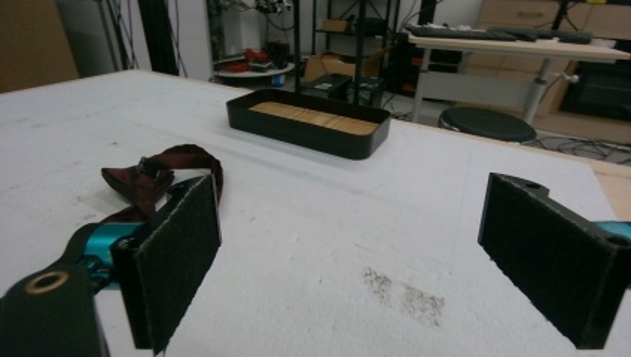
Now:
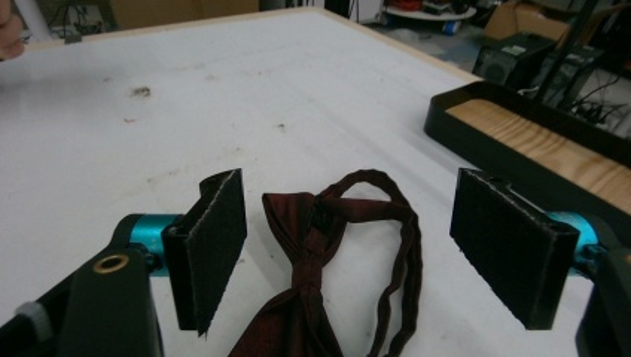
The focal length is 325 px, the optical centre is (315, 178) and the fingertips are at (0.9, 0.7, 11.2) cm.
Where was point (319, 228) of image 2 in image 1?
[146, 173]
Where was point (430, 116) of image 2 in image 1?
[232, 115]
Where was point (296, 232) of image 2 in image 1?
[130, 180]
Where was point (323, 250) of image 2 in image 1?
[153, 186]
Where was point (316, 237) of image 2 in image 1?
[145, 178]
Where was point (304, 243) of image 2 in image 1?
[136, 182]
